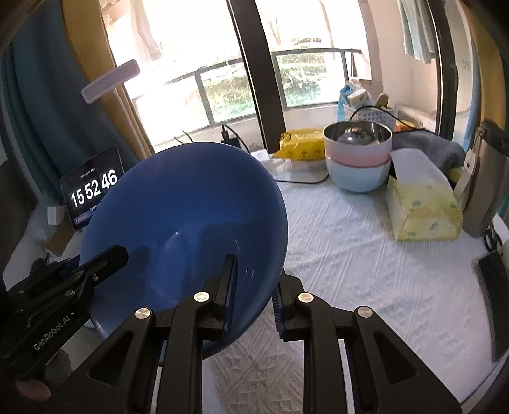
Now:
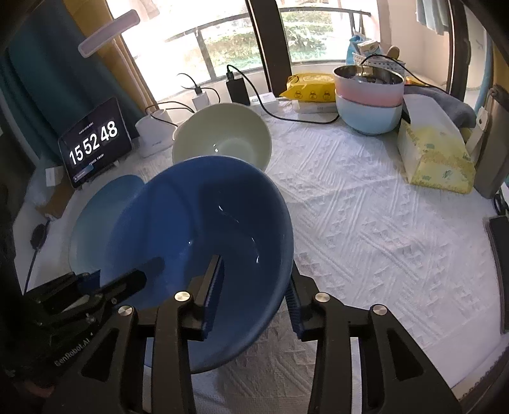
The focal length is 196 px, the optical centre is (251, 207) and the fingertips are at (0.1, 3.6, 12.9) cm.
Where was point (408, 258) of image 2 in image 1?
[390, 316]
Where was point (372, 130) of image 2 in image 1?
[360, 189]
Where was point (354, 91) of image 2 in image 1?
[343, 154]
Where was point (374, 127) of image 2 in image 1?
[362, 186]
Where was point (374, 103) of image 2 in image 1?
[362, 165]
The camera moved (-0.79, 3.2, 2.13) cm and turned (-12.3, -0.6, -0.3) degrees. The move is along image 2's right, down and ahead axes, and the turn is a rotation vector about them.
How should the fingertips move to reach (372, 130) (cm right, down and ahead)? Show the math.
Same point in image 1: (360, 189)
Lens distortion: too large to triangulate
Depth ≈ 24.3 cm
Right of the camera ≈ 18.4 cm
Down from the camera ≈ -11.8 cm
From the fingertips = (right, down, depth) - fingertips = (18.4, -11.8, 24.3) - (0.1, 3.6, 12.9) = (18.3, -15.4, 11.4) cm
Between the fingers? no
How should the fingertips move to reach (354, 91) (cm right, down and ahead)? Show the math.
Same point in image 1: (343, 154)
Lens distortion: too large to triangulate
Depth ≈ 20.7 cm
Right of the camera ≈ 14.1 cm
Down from the camera ≈ -15.9 cm
From the fingertips = (right, down, depth) - fingertips = (14.1, -15.9, 20.7) - (0.1, 3.6, 12.9) = (14.0, -19.5, 7.8) cm
Between the fingers? no
